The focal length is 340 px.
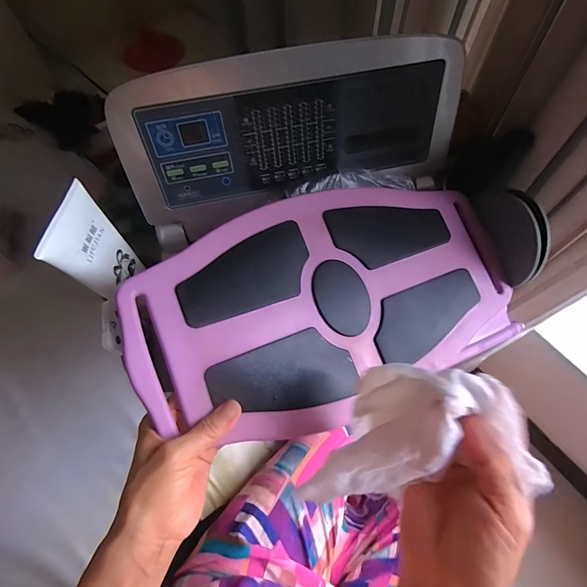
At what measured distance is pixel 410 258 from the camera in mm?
367

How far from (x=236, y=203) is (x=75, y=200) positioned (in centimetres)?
15.4

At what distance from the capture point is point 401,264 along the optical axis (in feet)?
1.195

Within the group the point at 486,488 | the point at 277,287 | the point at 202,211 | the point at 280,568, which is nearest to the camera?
the point at 486,488

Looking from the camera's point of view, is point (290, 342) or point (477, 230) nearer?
point (290, 342)

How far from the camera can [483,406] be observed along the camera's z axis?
0.686 feet

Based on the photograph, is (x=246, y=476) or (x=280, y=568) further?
(x=246, y=476)

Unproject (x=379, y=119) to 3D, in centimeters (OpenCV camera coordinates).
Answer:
(9.0, -18.1, 35.5)

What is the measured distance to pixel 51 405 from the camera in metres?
0.557

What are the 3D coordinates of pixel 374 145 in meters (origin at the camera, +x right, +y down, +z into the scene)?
(0.088, -0.161, 0.372)

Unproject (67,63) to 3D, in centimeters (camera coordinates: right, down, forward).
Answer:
(-73.8, -75.3, 112.0)

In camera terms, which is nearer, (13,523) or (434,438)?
(434,438)

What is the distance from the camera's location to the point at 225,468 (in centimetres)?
54.3

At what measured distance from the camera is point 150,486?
0.749ft

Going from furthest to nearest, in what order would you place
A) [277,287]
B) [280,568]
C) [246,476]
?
1. [246,476]
2. [280,568]
3. [277,287]

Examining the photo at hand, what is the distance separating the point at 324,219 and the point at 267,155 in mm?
89

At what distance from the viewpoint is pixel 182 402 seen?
26.6 centimetres

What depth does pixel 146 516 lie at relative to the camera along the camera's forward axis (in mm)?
225

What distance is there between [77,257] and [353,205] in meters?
0.269

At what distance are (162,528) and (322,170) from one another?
0.351 meters

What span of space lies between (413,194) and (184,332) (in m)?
0.290

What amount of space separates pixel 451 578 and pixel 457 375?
11.4 centimetres

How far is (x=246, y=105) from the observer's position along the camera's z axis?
1.046ft
